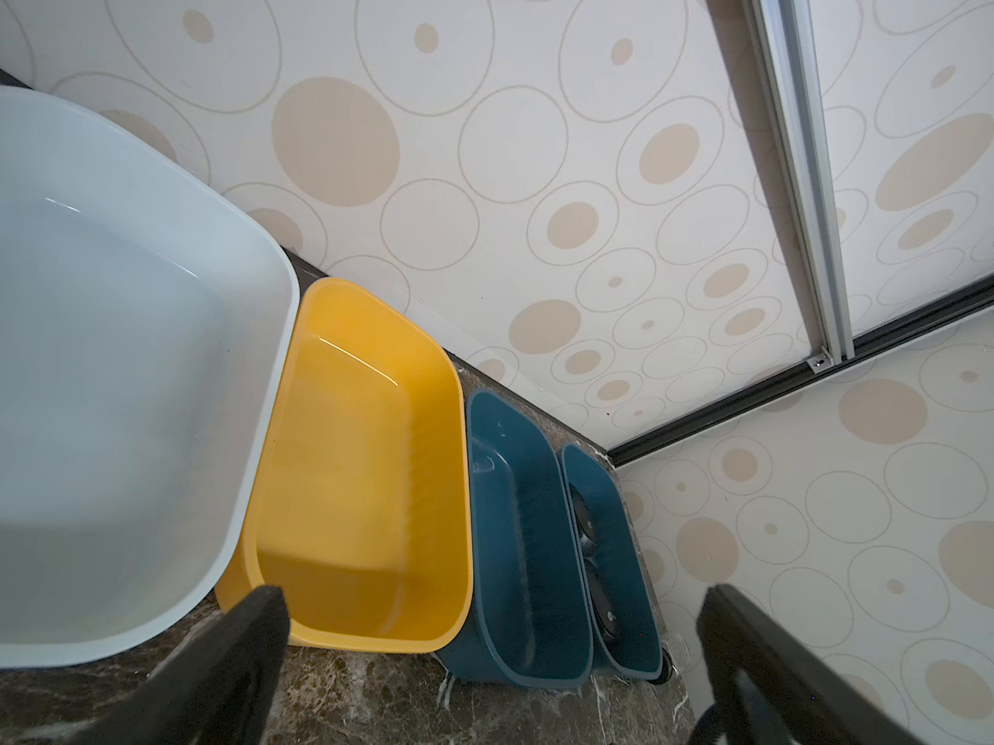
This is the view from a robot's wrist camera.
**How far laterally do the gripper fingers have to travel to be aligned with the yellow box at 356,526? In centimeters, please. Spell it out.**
Left ten centimetres.

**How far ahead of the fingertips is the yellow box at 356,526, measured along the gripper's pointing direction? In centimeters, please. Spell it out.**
Seventeen centimetres.

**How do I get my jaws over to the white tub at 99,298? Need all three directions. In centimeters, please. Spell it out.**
Left twenty-three centimetres / up one centimetre / forward eighteen centimetres.

